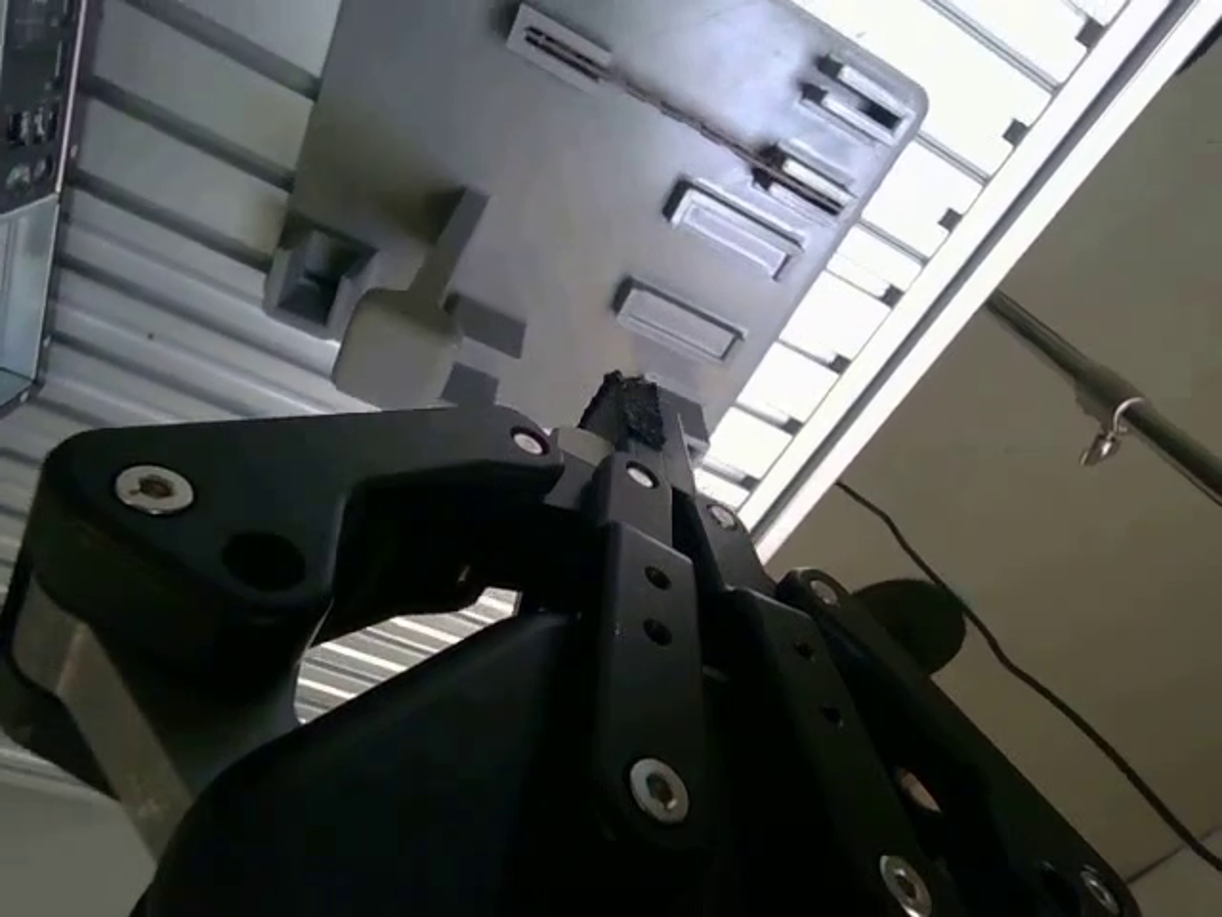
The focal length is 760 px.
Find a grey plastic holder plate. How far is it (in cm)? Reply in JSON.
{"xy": [430, 109], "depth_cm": 29.4}
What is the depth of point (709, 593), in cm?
10.6
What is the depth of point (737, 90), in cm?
29.1
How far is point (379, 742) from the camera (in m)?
0.063
